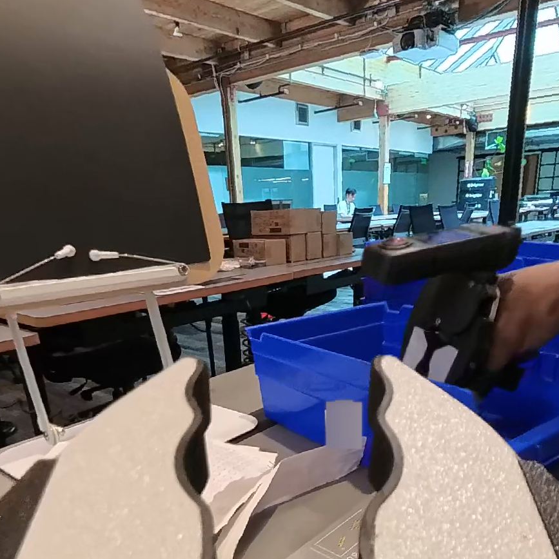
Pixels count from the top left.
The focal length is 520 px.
1. Which is nearer to the camera, would you say: the surface at 446,420 or the surface at 515,141? Answer in a sentence.
It's the surface at 446,420.
2. Which has the larger depth value, the surface at 315,329 or the surface at 503,454? Answer in a sentence.
The surface at 315,329 lies farther out.
3. What depth does the camera see the surface at 257,534 at? I need it in mm. Tell me briefly.
Close to 339 mm.
4. What's the depth of the surface at 294,227 in this frame? I need it in mm. Tell me briefly.
Around 2956 mm.
